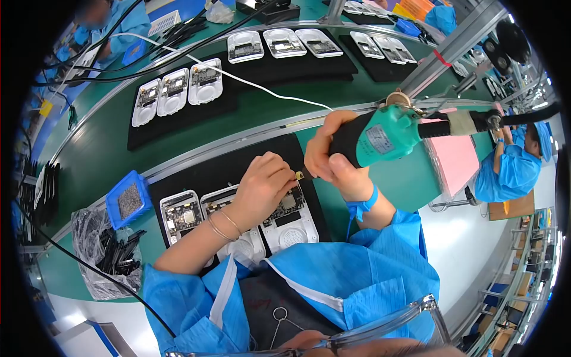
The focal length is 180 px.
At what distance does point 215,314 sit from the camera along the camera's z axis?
0.153 meters

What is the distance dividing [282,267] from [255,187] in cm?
11.9

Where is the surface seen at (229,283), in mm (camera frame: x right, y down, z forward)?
(-75, 115, 194)

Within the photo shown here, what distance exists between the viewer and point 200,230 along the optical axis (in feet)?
0.851

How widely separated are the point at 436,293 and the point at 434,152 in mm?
449

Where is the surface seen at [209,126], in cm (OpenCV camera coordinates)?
(-19.8, -15.2, 39.6)

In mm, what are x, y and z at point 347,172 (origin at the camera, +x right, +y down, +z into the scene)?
(53, -16, 165)

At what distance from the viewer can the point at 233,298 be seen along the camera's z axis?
18.3 cm

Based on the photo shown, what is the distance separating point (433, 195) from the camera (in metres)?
0.450

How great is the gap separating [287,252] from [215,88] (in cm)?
41.9

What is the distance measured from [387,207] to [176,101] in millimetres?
554

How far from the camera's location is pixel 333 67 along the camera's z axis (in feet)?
1.324

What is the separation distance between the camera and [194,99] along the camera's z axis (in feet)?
1.245

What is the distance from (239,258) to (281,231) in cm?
10.0

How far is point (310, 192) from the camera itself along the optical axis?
35.9cm

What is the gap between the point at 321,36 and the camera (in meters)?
0.412

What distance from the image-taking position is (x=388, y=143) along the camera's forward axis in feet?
0.398
